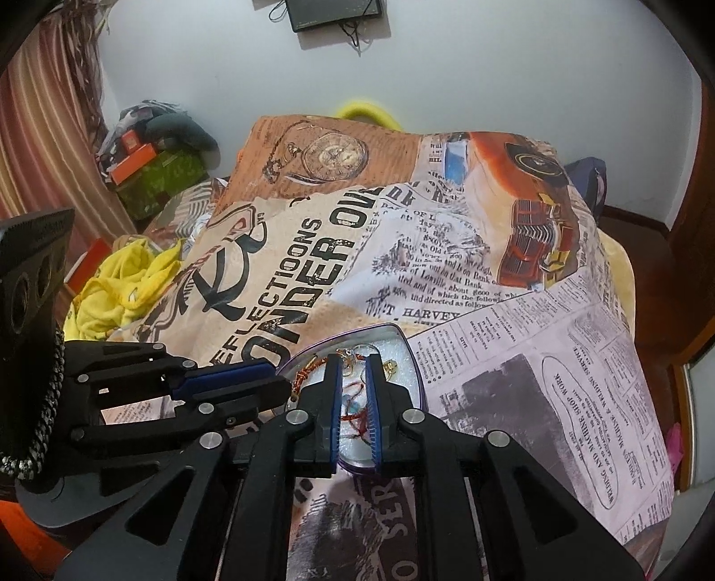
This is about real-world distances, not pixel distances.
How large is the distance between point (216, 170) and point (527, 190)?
5.667 ft

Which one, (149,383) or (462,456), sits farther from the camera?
(149,383)

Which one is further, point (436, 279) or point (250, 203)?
point (250, 203)

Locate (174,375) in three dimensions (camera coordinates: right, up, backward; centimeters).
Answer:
(-8.9, -4.1, -11.7)

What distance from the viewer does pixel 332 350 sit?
19.1 cm

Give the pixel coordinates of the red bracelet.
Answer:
(353, 413)

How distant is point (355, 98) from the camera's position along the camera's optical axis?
1048mm

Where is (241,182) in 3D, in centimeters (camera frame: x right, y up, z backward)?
(-22.5, 23.8, -51.4)

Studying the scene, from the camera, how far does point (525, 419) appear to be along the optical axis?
14.0 centimetres

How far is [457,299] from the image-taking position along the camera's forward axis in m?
0.230

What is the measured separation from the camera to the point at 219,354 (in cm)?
21.9

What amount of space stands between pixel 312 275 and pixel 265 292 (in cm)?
5.0

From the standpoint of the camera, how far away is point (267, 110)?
1154 millimetres

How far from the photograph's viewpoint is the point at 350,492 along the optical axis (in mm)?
137

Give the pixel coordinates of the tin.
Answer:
[413,357]

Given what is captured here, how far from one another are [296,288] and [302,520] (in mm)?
198

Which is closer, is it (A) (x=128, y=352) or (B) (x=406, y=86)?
(A) (x=128, y=352)

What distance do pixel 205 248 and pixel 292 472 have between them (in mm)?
505

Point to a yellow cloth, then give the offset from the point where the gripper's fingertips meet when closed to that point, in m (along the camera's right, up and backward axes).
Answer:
[116,286], offset (-0.502, 0.057, -0.312)

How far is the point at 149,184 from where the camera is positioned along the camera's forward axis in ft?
3.647
